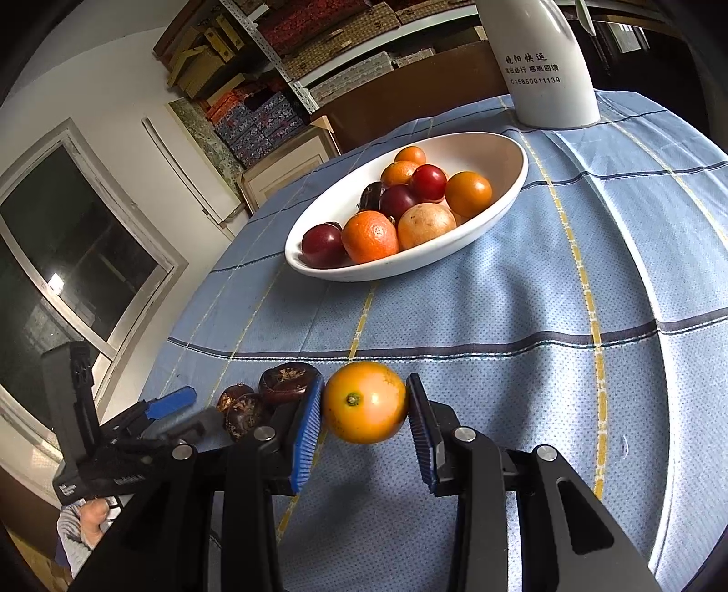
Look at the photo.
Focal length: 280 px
Say which is nearer to the lens: the desk at pixel <523, 292> or the small orange fruit at pixel <365, 402>. The small orange fruit.
Say which is nearer to the lens: the point at <259, 137> or the point at <215, 390>. The point at <215, 390>.
Say which is nearer to the lens: the point at <485, 180> or the point at <215, 171>. The point at <485, 180>.
